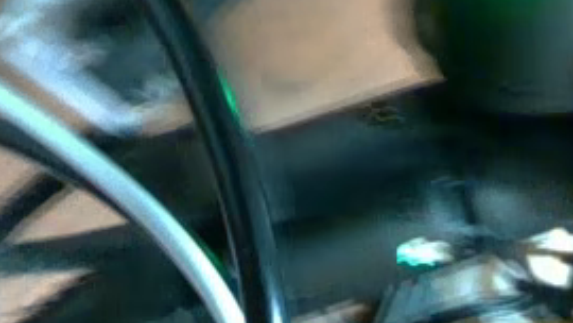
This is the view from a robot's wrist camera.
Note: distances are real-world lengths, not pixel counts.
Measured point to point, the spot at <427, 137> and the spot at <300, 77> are 36 centimetres apart.
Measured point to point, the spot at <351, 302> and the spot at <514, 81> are 7 centimetres apart.
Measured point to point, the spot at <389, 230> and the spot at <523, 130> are 4 centimetres apart.
